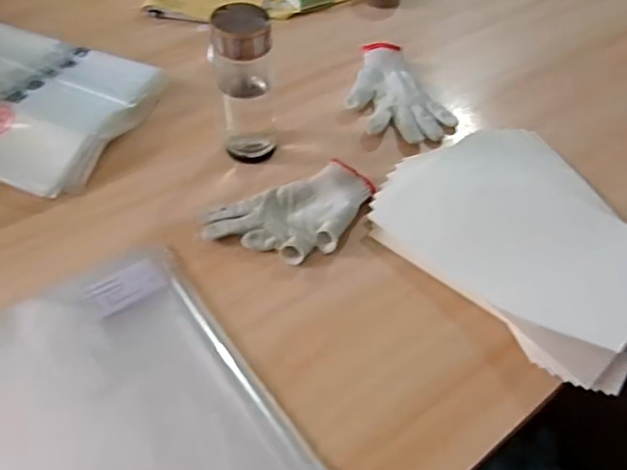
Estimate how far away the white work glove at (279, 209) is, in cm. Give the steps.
Opposite edges: (208, 239), (363, 175)
True span ≈ 18.9 cm
Span in pixels = √((363 - 208)² + (239 - 175)²) = 168 px
Focal length ≈ 570 px
Distance from the camera = focal length × true span / span in pixels = 570 × 18.9 / 168 = 64.1 cm
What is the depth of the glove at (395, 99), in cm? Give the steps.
Opposite edges: (363, 46), (439, 142)
True span ≈ 17.5 cm
Span in pixels = √((439 - 363)² + (142 - 46)²) = 122 px
Distance from the camera = focal length × true span / span in pixels = 570 × 17.5 / 122 = 81.8 cm
